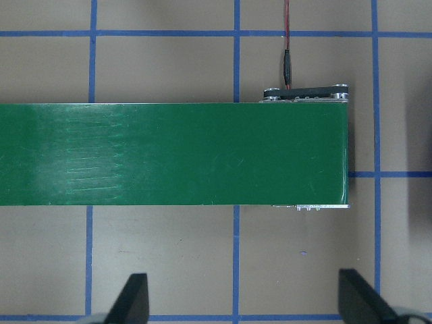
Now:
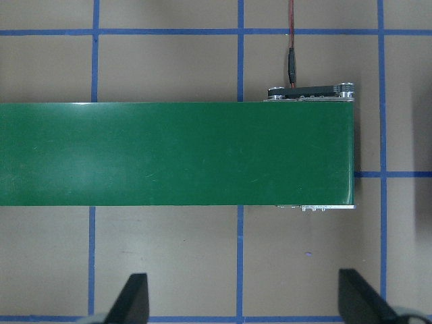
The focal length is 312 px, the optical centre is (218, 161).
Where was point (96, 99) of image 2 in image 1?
[93, 100]
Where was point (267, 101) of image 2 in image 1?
[263, 102]
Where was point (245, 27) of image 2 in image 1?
[241, 29]
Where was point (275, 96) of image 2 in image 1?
[270, 97]
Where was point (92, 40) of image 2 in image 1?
[90, 42]
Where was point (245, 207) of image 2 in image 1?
[241, 207]
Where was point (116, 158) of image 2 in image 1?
[113, 158]
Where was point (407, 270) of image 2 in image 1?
[401, 268]
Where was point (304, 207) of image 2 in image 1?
[298, 206]
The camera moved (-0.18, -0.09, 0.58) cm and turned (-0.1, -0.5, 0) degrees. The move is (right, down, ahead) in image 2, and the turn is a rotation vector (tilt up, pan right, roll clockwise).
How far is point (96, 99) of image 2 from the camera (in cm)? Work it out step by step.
Match in image 1: (93, 100)
Lens distortion: small
Without the rotation = (93, 100) rotated by (0.1, 0.5, 0) degrees = (96, 100)
Disparity in y = 100 - 99 = 1 px, too small to triangulate
Depth by eye ≈ 51.5 cm
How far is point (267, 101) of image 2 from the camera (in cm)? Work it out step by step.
Match in image 1: (263, 102)
Lens distortion: small
Without the rotation = (263, 102) rotated by (0.1, 0.5, 0) degrees = (266, 101)
Disparity in x = 266 - 267 = -1 px, too small to triangulate
Depth by eye ≈ 45.6 cm
